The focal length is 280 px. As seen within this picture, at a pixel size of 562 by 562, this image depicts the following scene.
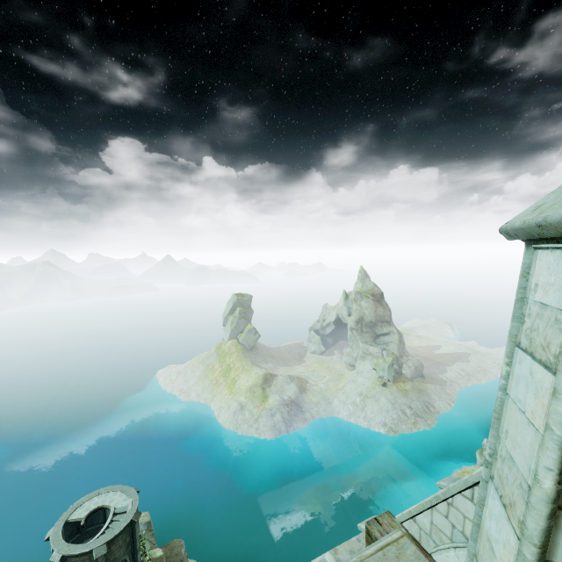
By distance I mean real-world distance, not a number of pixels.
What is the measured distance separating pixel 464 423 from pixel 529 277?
79781mm

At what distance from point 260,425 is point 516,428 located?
6703 centimetres

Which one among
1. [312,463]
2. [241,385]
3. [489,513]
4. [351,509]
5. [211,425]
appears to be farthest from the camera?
[241,385]

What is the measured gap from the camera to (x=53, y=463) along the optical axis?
202 ft

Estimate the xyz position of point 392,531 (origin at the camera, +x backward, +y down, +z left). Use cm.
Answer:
(-326, 291, -130)

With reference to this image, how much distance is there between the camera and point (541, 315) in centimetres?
181

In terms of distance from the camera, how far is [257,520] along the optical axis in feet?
159

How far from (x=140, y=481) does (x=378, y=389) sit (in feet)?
181

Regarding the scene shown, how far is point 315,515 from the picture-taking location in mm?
48844

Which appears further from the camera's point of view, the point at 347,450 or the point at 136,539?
the point at 347,450

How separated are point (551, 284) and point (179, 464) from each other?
73.2 meters

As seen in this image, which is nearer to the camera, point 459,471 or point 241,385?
point 459,471

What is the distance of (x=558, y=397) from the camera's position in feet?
4.95

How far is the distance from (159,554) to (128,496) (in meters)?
10.3

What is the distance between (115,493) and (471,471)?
178ft

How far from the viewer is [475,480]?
6.27 meters

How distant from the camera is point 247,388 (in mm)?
69188

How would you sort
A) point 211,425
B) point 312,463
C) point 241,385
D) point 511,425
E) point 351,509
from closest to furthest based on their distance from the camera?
point 511,425 → point 351,509 → point 312,463 → point 211,425 → point 241,385

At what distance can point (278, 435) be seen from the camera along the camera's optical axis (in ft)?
197

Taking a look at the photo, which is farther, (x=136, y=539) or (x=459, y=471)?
(x=459, y=471)

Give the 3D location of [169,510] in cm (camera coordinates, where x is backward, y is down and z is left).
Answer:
(-4881, 3989, 1930)

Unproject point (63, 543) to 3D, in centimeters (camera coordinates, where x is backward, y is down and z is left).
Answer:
(-2372, 2220, 1834)

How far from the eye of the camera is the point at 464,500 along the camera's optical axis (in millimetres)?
6578
